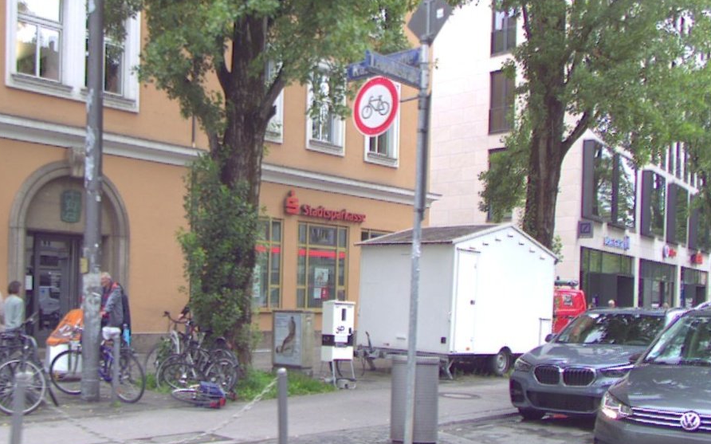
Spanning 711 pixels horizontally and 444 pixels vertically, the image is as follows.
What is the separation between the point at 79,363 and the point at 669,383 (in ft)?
24.3

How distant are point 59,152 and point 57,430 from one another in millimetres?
9949

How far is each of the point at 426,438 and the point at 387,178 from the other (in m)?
18.4

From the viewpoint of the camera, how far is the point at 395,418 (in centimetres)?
813

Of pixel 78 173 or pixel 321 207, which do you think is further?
pixel 321 207

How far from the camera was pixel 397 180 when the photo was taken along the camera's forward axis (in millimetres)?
26356

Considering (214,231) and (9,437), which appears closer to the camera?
(9,437)

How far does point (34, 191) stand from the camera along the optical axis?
52.3 feet

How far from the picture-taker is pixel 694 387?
683 centimetres

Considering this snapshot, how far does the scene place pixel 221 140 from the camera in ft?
41.4

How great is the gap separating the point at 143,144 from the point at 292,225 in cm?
559

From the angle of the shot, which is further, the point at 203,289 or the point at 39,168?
the point at 39,168

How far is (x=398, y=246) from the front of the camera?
55.2 feet

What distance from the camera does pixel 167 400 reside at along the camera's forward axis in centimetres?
1038

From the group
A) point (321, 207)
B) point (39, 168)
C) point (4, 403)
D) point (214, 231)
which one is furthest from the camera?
point (321, 207)

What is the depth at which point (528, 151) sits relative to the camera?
21.1 metres

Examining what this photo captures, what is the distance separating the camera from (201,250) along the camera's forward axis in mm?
11711

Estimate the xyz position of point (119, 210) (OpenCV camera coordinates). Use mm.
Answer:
(-5392, -307, 17646)

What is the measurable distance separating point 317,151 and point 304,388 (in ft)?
39.3

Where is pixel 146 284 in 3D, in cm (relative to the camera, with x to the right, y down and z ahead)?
(-492, 140, 1817)

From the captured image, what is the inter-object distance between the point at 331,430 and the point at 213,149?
516 cm

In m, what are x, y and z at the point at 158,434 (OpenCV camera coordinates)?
(-2.07, 2.16, 8.06)

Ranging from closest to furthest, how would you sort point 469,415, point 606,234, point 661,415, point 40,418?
point 661,415 < point 40,418 < point 469,415 < point 606,234
